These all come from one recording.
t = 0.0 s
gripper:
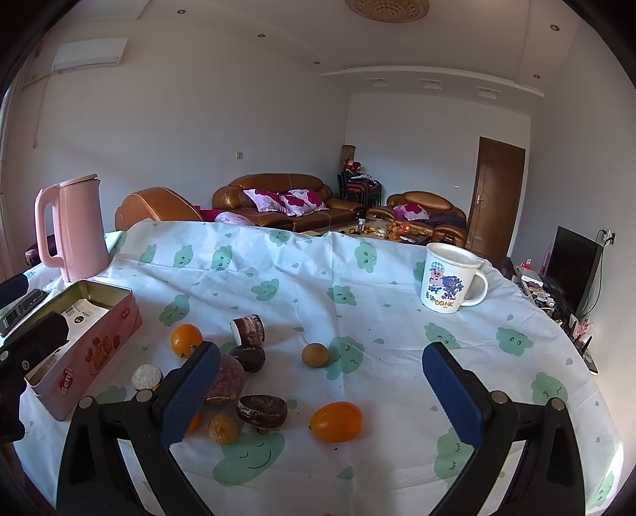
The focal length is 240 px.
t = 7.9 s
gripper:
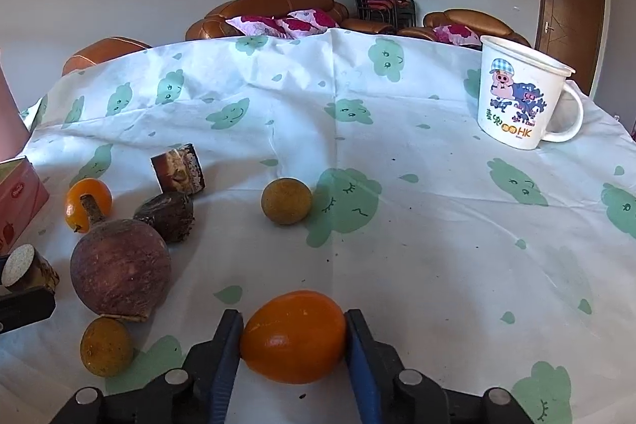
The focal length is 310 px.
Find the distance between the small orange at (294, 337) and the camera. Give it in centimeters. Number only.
9.7

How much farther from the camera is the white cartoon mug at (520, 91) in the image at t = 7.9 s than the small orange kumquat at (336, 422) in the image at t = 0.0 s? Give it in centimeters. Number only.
3.6

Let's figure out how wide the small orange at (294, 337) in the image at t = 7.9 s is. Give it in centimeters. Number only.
3.5

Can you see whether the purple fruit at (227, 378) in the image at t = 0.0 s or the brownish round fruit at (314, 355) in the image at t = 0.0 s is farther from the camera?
brownish round fruit

